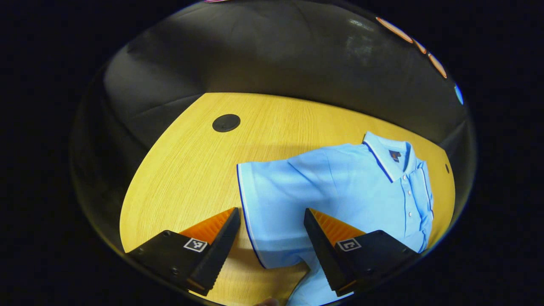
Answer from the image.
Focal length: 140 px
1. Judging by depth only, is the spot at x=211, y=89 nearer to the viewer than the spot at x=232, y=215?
no
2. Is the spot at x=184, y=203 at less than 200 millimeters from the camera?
yes
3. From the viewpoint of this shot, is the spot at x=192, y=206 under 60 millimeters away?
no
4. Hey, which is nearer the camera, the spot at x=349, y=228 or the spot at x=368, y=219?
the spot at x=349, y=228
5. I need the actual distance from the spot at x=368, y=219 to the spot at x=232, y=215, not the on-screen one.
about 160 millimeters
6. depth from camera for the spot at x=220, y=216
about 116 millimeters
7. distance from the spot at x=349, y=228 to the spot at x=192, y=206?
about 168 millimeters
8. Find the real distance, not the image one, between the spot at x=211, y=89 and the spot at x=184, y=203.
about 306 millimeters
